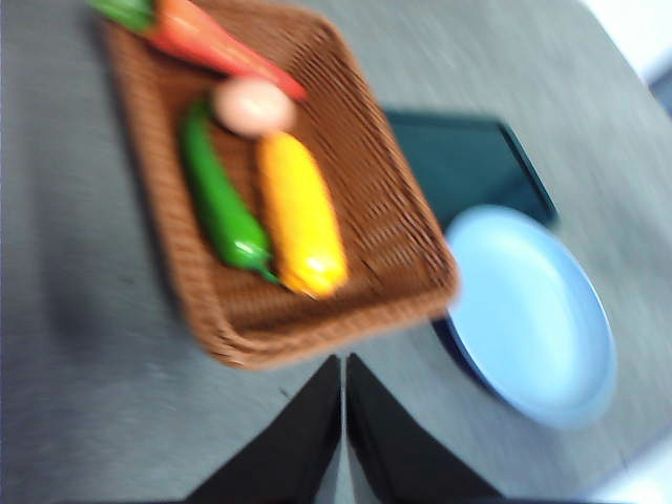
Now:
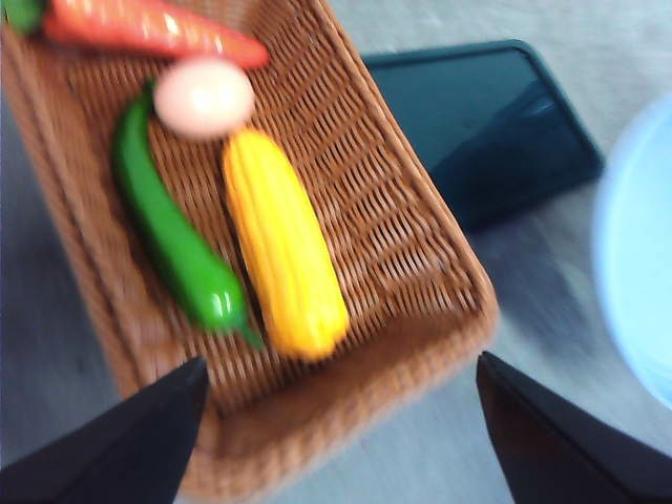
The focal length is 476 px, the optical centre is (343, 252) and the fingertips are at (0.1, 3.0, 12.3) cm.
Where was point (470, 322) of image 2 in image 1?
[438, 289]
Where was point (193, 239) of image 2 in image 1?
[234, 198]
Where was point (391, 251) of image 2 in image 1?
[382, 242]
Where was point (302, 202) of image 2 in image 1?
[318, 187]
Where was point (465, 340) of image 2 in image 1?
[433, 299]
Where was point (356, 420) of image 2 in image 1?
[348, 332]
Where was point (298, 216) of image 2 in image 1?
[314, 195]
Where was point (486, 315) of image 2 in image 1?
[452, 286]
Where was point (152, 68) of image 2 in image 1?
[212, 83]
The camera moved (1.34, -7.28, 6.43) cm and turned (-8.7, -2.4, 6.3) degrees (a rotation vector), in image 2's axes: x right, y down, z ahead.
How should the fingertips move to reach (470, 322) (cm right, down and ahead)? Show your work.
Match in image 1: (438, 289)
Lens distortion: small
With the camera's turn undone = (438, 289) rotated by (8.7, 2.4, -6.3) degrees = (459, 205)
Shift in y = 205 - 322 = -117 px
Pixels from centre = 205 - 252 = -47 px
Depth = (focal length * move down - pixels from centre * move ahead) / shift = (476 * (-7.28) - (-47) * 6.43) / (-117) = (-3465.28 - (-302.21)) / (-117) = -3163.07 / (-117) = 27.0 cm
Right of the camera = (x - centre x) * depth / focal length = (470 - 343) * 27.0 / 476 = 7.2 cm
Down from the camera = (y - centre y) * depth / focal length = (322 - 252) * 27.0 / 476 = 4.0 cm
Offset = (right, down, depth) - fingertips = (7.2, 4.0, 27.0) - (0.1, 3.0, 12.3) = (7.1, 1.0, 14.7) cm
Would closing now pinch that exact spot? no
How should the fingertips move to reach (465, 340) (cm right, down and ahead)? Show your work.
Match in image 1: (433, 299)
Lens distortion: small
With the camera's turn undone = (433, 299) rotated by (8.7, 2.4, -6.3) degrees = (454, 215)
Shift in y = 215 - 340 = -125 px
Pixels from centre = 215 - 252 = -37 px
Depth = (focal length * move down - pixels from centre * move ahead) / shift = (476 * (-7.28) - (-37) * 6.43) / (-125) = (-3465.28 - (-237.91)) / (-125) = -3227.37 / (-125) = 25.8 cm
Right of the camera = (x - centre x) * depth / focal length = (465 - 343) * 25.8 / 476 = 6.6 cm
Down from the camera = (y - centre y) * depth / focal length = (340 - 252) * 25.8 / 476 = 4.8 cm
Offset = (right, down, depth) - fingertips = (6.6, 4.8, 25.8) - (0.1, 3.0, 12.3) = (6.5, 1.8, 13.5) cm
Would closing now pinch that exact spot? no
